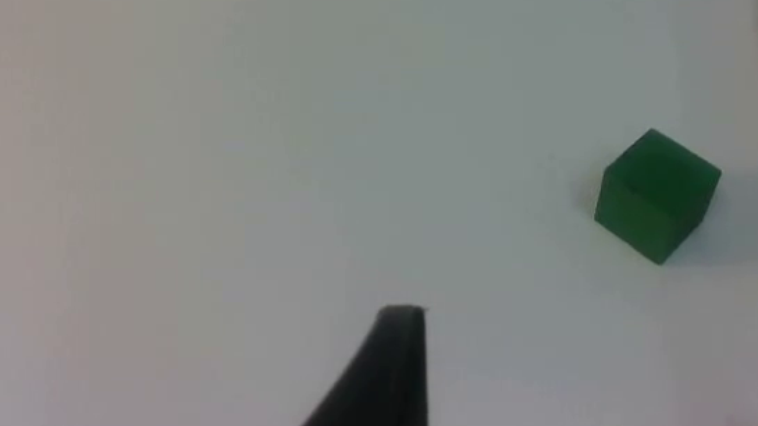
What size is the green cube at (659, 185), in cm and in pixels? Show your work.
Real size ≈ 6.7 cm
Edges: (623, 240), (685, 147)
Apparent size = √((685 − 623)² + (240 − 147)²) = 112 px
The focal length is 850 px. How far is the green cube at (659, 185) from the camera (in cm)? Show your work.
Depth = focal length × real size / apparent size = 850 × 6.7 / 112 = 50.8 cm
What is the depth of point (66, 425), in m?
0.443
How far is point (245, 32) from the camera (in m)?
0.651
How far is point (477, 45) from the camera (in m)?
0.648
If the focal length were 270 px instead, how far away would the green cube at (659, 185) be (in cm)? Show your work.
Depth = focal length × real size / apparent size = 270 × 6.7 / 112 = 16.2 cm
